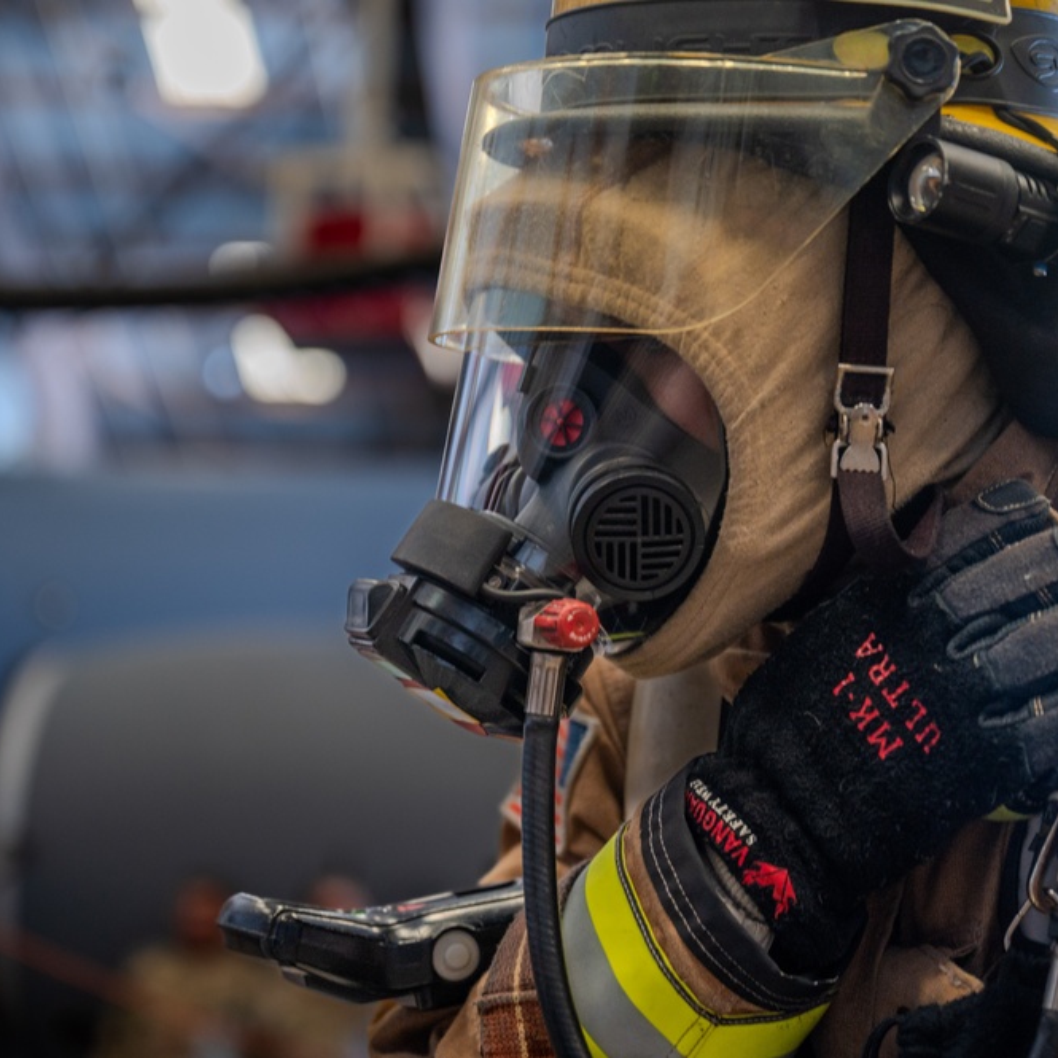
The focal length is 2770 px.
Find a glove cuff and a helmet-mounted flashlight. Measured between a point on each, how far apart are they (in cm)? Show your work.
Glove cuff: pixel (772, 864), depth: about 122.6 cm
Helmet-mounted flashlight: pixel (1039, 213), depth: about 125.5 cm
Difference across the image: about 31.6 cm
Depth difference = 125.5 - 122.6 = 2.9 cm
Straight-line distance = sqrt(difference across the image^2 + depth difference^2) = sqrt(31.6^2 + 2.9^2) = 31.7 cm
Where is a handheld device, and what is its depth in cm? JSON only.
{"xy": [377, 942], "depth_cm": 136.2}
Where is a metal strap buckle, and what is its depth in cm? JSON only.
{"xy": [859, 425], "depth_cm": 127.1}
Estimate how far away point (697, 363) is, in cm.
127.2
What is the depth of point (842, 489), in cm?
126.6
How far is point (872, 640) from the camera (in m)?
1.246
